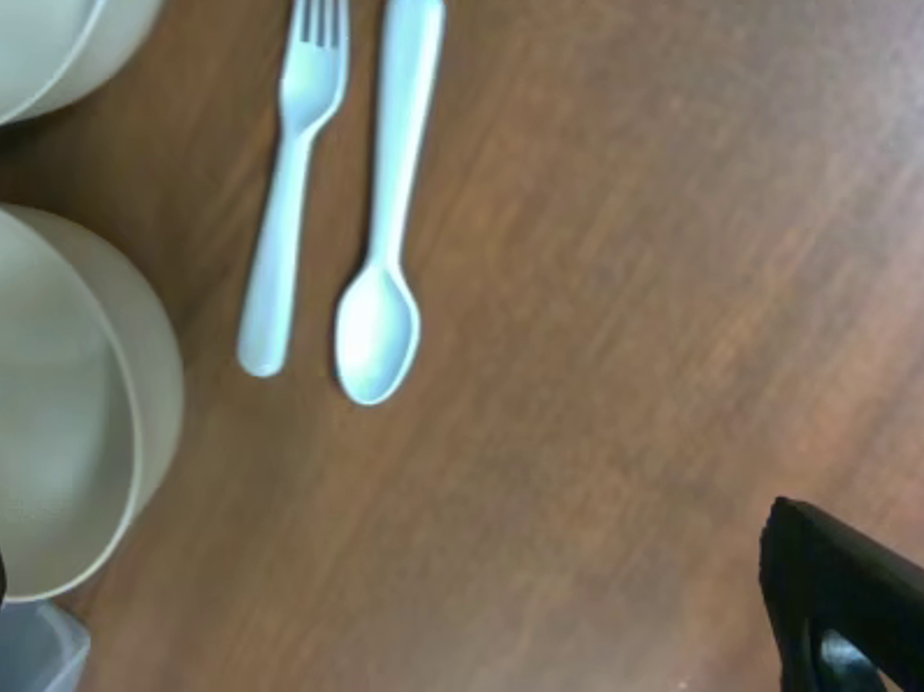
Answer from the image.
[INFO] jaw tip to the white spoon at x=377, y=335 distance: 20.5 centimetres
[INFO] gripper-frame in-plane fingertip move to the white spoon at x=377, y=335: right: 0.5 centimetres, down: 7.6 centimetres
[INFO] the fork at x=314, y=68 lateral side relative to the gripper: left
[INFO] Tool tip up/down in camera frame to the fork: up
